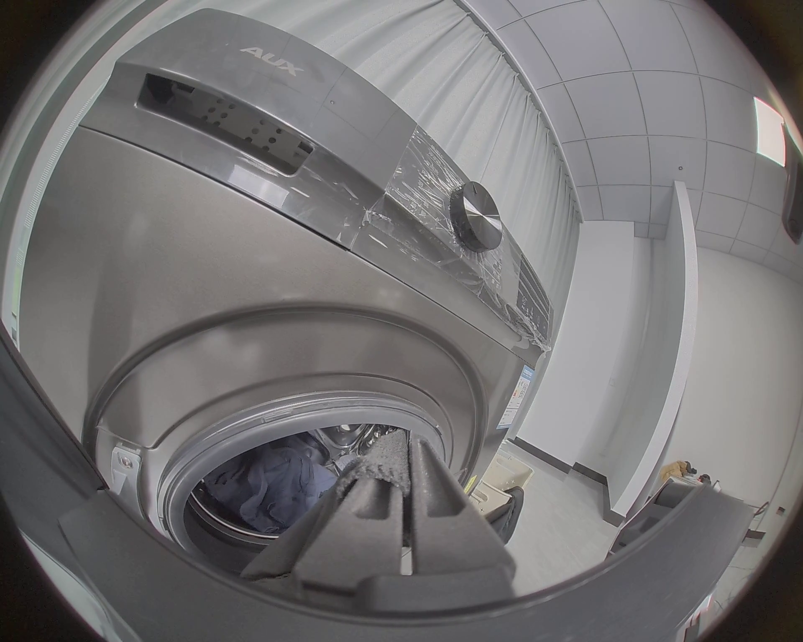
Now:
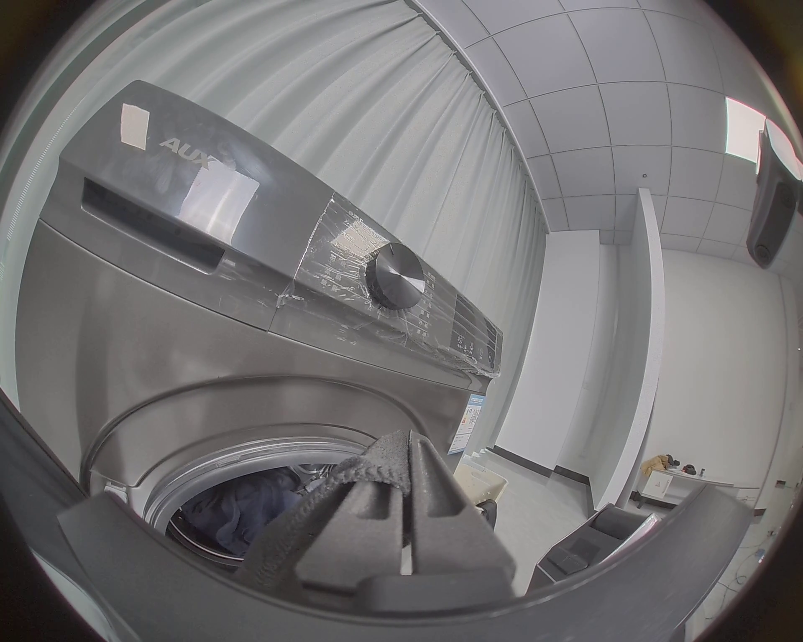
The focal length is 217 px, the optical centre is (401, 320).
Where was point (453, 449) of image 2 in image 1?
[501, 424]
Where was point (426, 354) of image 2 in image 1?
[495, 310]
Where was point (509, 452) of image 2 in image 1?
[530, 444]
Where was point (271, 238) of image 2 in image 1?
[363, 149]
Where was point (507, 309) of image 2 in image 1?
hidden
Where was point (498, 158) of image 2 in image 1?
[534, 141]
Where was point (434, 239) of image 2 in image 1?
hidden
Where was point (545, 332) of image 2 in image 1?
[575, 324]
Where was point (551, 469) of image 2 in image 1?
[570, 465]
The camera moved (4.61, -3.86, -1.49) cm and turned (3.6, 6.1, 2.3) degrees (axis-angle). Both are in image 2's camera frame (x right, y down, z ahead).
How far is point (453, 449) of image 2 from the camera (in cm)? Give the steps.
Match in image 1: (501, 424)
Lens distortion: too large to triangulate
Estimated depth ≈ 32.8 cm
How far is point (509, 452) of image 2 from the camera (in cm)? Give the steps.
Match in image 1: (530, 444)
Lens distortion: too large to triangulate
Estimated depth ≈ 193.0 cm
